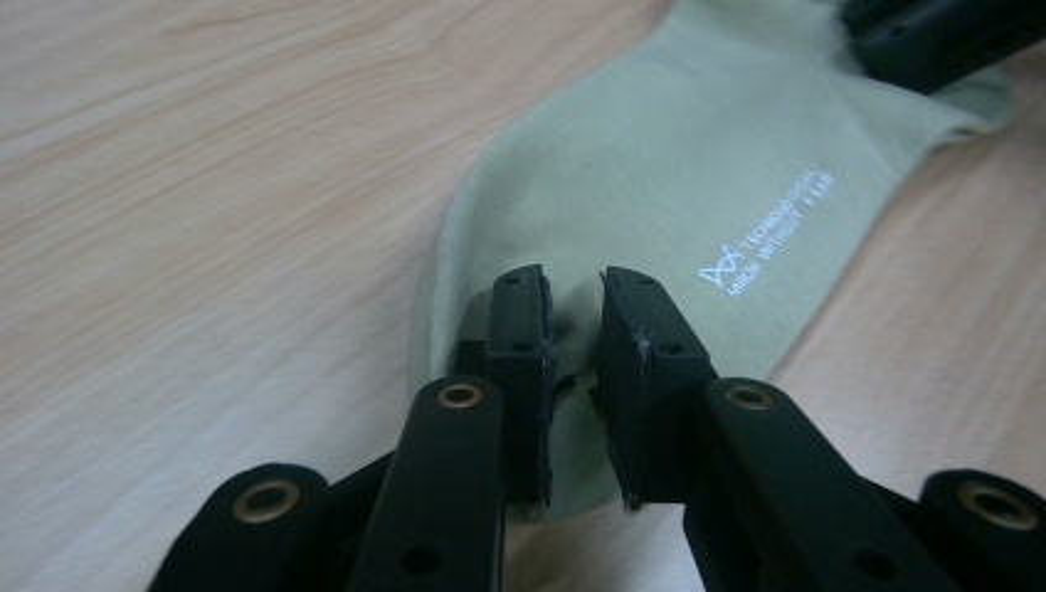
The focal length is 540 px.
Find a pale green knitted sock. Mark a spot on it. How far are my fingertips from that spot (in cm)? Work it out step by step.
Where the fingertips would meet: pixel (568, 332), depth ≈ 11.4 cm
Pale green knitted sock: pixel (706, 168), depth ≈ 12.6 cm
Forward = object depth - fingertip depth = 12.6 - 11.4 = 1.2 cm
Right of the fingertips ≈ 3.4 cm
Down from the fingertips ≈ -3.7 cm
Total distance = sqrt(forward^2 + right^2 + down^2) = sqrt(1.2^2 + 3.4^2 + (-3.7)^2) = 5.2 cm
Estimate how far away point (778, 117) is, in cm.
13.6
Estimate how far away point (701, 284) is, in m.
0.107
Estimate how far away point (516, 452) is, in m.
0.075
